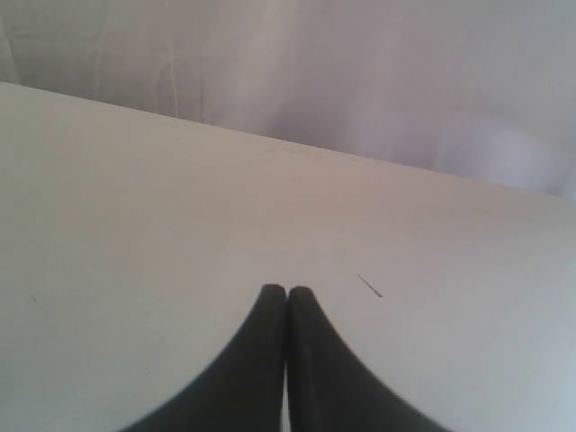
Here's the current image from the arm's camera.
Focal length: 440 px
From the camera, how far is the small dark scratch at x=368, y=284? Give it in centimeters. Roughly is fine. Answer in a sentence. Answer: In camera coordinates, the small dark scratch at x=368, y=284 has a depth of 45 cm.
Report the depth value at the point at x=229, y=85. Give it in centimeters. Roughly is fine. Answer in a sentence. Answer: The point at x=229, y=85 has a depth from the camera of 68 cm.
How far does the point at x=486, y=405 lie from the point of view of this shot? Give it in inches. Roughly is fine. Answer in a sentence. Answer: The camera sees the point at x=486, y=405 at a depth of 14 in.
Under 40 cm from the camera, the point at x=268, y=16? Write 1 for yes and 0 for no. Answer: 0
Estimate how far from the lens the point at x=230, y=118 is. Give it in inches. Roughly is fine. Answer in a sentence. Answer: From the viewpoint of this photo, the point at x=230, y=118 is 28 in away.
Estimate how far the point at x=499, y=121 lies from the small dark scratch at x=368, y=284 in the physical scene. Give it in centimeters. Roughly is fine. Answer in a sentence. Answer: The small dark scratch at x=368, y=284 and the point at x=499, y=121 sit about 33 cm from each other.
